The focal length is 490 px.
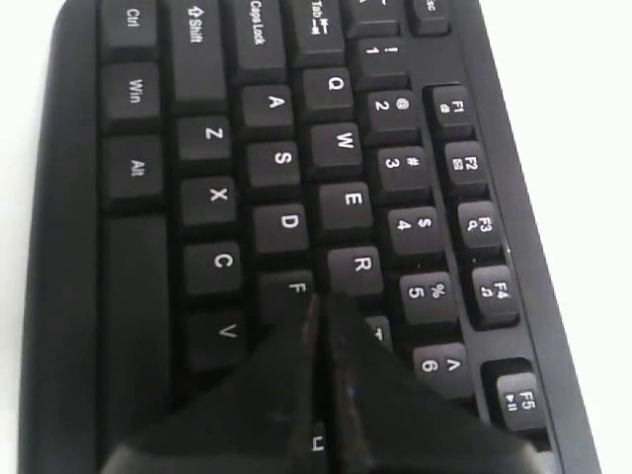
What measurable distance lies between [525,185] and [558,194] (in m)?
0.025

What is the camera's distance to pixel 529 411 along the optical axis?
126 mm

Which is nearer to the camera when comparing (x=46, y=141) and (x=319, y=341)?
(x=319, y=341)

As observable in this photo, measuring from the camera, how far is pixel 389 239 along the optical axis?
137 mm

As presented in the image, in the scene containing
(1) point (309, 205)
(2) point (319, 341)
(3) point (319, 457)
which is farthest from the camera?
(1) point (309, 205)

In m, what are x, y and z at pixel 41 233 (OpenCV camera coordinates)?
(-0.074, 0.004, 0.133)

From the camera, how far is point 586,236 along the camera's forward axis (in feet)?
0.536

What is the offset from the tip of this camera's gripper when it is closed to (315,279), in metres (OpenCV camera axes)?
(-0.002, -0.017, 0.013)

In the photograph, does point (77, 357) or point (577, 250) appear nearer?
point (77, 357)

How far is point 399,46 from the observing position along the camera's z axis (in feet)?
0.515

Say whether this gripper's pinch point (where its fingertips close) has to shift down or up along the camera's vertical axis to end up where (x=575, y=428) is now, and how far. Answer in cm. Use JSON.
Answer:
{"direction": "down", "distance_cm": 2.2}

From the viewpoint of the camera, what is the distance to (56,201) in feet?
0.441

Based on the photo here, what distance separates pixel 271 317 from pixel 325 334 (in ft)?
0.108

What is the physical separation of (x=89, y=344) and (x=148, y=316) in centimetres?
1.6

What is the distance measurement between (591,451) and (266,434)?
11.1 centimetres

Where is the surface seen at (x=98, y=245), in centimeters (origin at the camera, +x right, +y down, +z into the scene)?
(-5.8, 0.8, 13.2)

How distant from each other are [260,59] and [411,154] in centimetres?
5.4

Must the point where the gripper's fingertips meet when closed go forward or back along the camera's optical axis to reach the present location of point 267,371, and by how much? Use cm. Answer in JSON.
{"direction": "back", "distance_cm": 4.2}

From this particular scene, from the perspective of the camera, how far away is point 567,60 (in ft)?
0.601

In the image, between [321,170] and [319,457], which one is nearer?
[319,457]

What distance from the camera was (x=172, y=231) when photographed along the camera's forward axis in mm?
133

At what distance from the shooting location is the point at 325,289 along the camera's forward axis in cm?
13.2

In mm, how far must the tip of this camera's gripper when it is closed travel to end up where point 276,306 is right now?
18

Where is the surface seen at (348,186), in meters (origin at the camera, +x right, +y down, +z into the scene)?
(0.009, -0.009, 0.140)

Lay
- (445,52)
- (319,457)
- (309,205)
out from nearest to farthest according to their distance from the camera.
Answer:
(319,457) < (309,205) < (445,52)

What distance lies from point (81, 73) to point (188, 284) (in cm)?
7.3

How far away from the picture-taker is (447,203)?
0.144 metres
